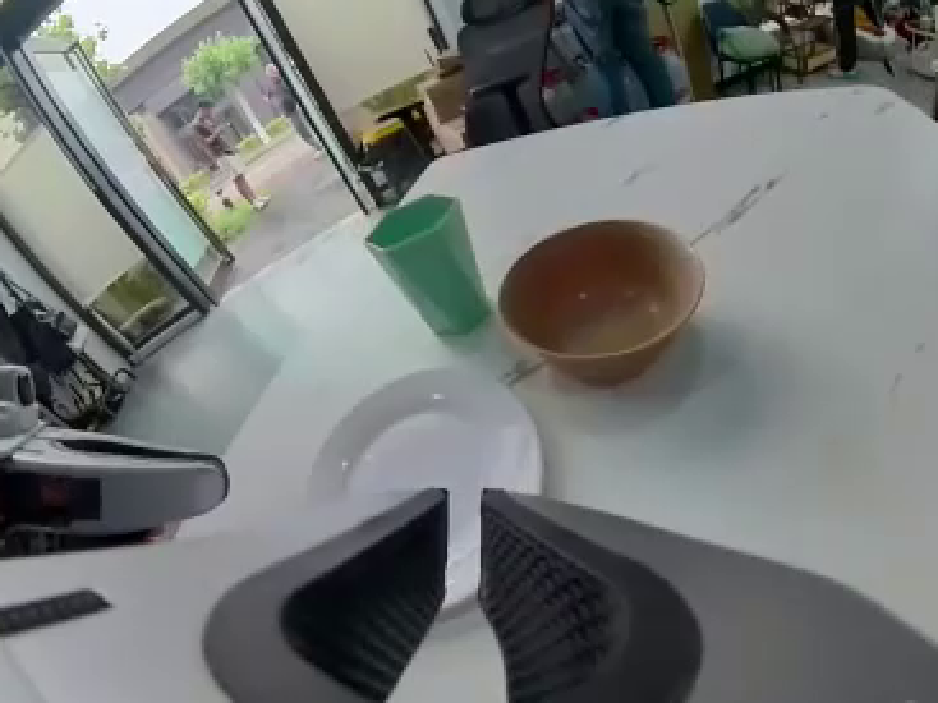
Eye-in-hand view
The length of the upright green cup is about 10.6 cm.
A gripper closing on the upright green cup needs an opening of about 5.6 cm.
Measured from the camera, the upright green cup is 25.0 cm away.
